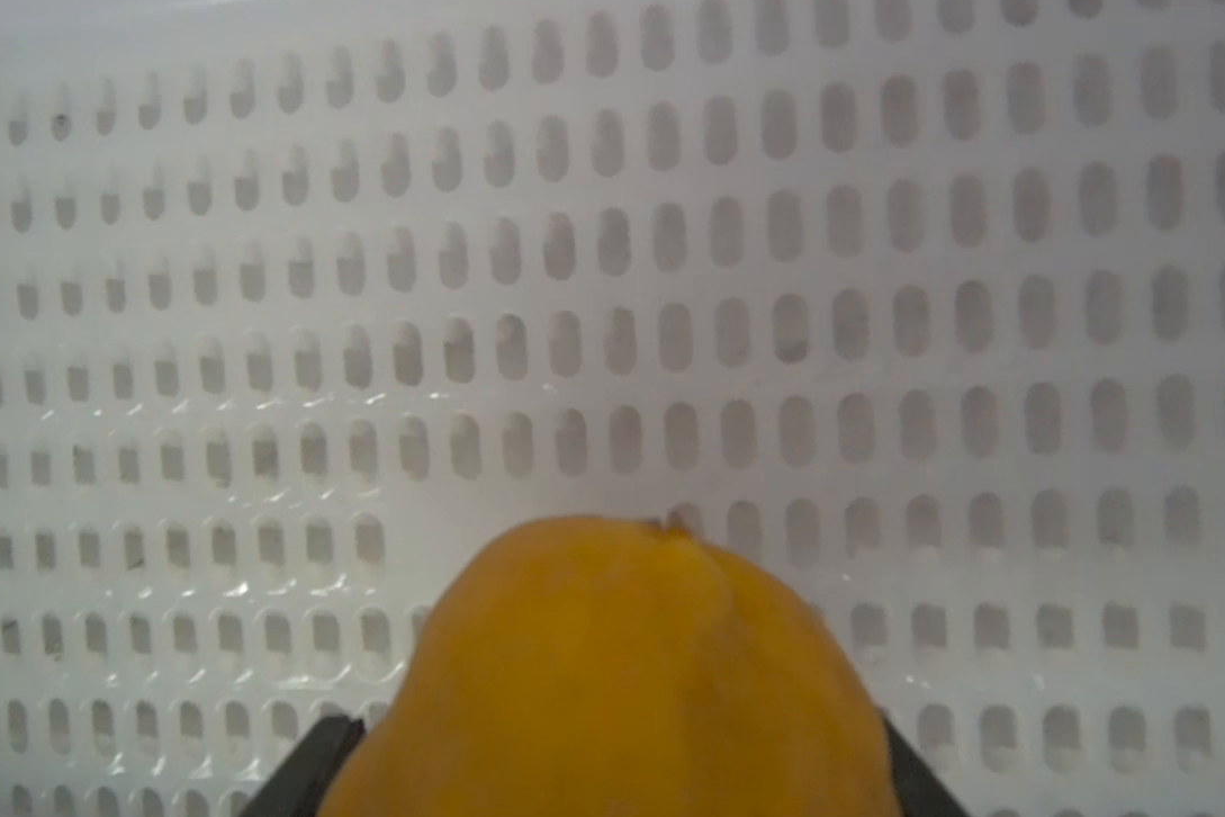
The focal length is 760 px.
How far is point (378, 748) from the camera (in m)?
0.071
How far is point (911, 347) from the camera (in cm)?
12.5
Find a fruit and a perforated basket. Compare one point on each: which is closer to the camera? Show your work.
Fruit: pixel (599, 774), depth: about 6.3 cm
Perforated basket: pixel (576, 249), depth: about 13.3 cm
Compare the depths: 6.3 < 13.3
Closer to the camera: fruit
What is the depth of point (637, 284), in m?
0.131
